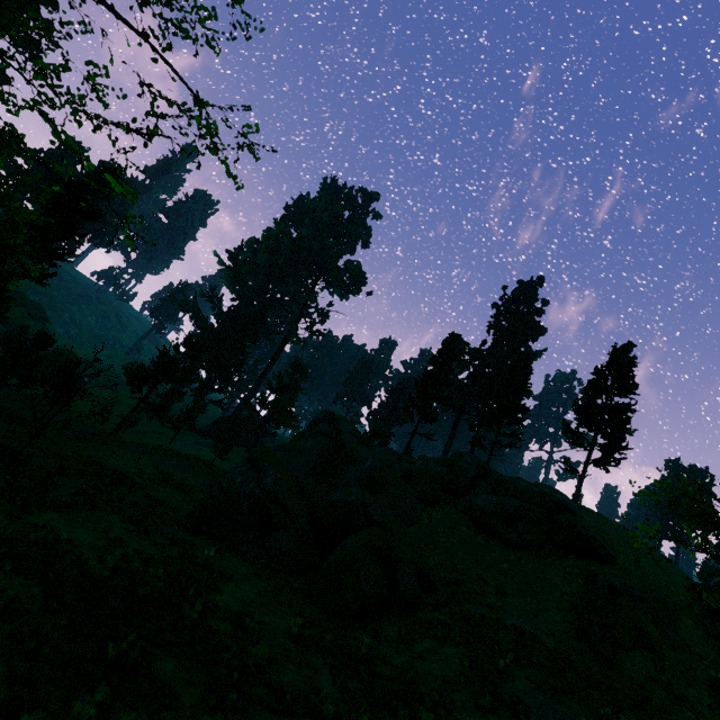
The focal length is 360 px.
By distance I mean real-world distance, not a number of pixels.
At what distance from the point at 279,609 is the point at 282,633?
191cm

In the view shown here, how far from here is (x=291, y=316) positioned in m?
61.3

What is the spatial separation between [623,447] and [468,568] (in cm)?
1699

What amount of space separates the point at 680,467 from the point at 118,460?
92641mm

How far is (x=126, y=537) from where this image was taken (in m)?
12.9

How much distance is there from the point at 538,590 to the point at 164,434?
49.4 m

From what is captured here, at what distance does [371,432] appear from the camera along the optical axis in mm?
49750

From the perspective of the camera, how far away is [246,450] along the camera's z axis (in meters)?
53.0

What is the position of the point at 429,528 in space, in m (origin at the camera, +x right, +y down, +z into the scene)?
(4.75, 11.55, 24.72)

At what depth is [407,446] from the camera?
3891 centimetres

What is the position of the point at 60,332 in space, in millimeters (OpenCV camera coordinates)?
(-66104, -6077, 79375)

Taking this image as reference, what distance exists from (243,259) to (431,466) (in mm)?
59936

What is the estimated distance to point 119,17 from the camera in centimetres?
845

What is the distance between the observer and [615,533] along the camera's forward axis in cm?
2273

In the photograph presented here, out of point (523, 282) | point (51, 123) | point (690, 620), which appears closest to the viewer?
point (51, 123)

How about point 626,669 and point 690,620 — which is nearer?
point 626,669

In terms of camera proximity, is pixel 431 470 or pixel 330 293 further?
pixel 330 293

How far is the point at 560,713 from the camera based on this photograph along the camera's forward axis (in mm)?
10719

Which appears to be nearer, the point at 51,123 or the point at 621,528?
the point at 51,123

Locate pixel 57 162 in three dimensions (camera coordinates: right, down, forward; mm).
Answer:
(-60098, -39282, 71625)

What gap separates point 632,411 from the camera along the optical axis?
3025cm

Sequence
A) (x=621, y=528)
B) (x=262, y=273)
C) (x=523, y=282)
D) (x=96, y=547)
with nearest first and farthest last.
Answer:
1. (x=96, y=547)
2. (x=621, y=528)
3. (x=523, y=282)
4. (x=262, y=273)

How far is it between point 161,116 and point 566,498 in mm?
28925
